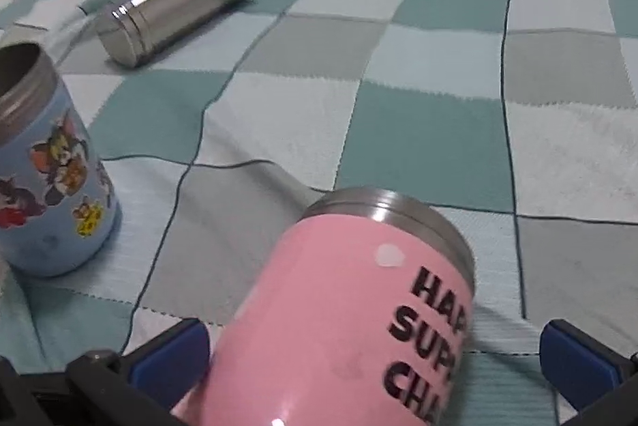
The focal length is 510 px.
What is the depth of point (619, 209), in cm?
26.0
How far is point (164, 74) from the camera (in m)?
0.37
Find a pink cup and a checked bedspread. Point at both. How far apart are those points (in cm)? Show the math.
Pink cup: pixel (348, 325), depth ≈ 14.7 cm
Checked bedspread: pixel (580, 93), depth ≈ 33.3 cm
Difference across the image ≈ 19.0 cm
Depth difference = 33.3 - 14.7 = 18.6 cm
Total distance = √(difference across the image² + depth difference²) = √(19.0² + 18.6²) = 26.6 cm
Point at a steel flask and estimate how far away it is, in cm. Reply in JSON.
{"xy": [174, 15], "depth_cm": 39.1}
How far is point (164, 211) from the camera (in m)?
0.27
